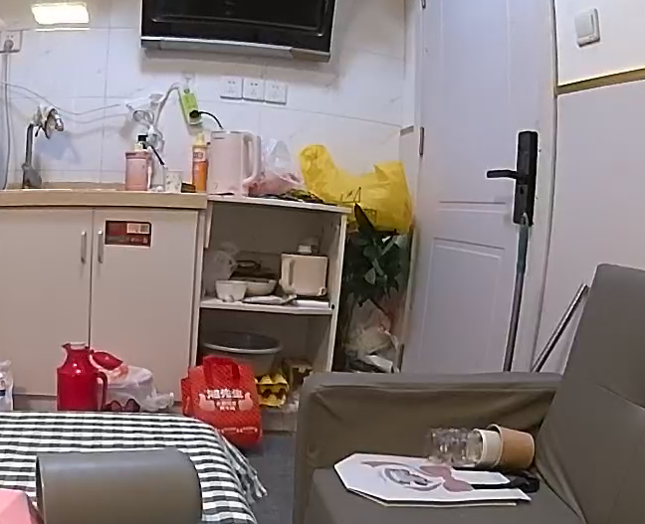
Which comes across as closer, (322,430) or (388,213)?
(322,430)

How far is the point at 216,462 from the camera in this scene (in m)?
0.522

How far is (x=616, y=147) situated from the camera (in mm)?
1265

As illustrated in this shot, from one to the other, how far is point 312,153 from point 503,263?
957mm

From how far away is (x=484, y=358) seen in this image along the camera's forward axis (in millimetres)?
1753

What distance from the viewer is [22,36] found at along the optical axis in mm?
2138

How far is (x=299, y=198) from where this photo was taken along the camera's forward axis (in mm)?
2180

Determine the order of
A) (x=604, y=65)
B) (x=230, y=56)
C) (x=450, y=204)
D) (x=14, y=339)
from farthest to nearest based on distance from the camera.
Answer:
(x=230, y=56) > (x=450, y=204) > (x=14, y=339) > (x=604, y=65)

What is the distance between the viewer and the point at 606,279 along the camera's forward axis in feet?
3.743

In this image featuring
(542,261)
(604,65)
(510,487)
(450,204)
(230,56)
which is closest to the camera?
(510,487)

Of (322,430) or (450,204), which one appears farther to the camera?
(450,204)

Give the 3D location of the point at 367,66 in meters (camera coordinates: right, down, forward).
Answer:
(0.219, -0.821, 2.480)

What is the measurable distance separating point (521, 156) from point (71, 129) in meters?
1.600

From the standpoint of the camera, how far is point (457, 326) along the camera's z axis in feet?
6.385

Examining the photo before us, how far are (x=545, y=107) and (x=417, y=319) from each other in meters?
0.997

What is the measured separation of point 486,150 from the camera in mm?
1851

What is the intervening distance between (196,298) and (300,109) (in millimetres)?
929

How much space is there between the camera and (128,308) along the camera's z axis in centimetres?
191.2

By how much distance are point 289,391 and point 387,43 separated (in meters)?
1.497

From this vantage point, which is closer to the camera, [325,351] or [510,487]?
[510,487]

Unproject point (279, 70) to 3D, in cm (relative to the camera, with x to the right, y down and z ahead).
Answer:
(-13.6, -77.9, 240.2)

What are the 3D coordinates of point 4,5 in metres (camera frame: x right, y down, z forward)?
(-1.166, -1.127, 2.112)

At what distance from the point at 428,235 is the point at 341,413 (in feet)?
4.045
